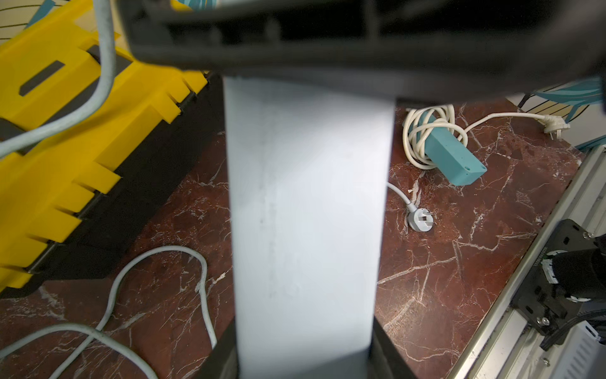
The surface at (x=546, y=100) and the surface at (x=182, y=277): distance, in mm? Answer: 817 mm.
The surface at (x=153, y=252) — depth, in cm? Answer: 32.8 cm.
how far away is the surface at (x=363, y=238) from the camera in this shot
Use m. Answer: 0.062 m.
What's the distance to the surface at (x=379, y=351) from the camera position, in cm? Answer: 6.5 cm.
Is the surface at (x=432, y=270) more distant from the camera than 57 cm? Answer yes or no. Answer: No.
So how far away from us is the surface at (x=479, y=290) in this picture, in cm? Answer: 33.8 cm.
